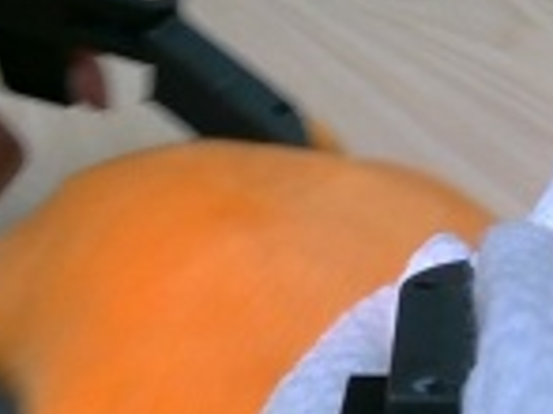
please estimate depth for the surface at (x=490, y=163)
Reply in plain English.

Roughly 10.3 inches.

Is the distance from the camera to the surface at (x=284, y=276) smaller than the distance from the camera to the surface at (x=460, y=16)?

yes

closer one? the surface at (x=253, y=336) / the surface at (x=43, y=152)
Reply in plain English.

It's the surface at (x=253, y=336).

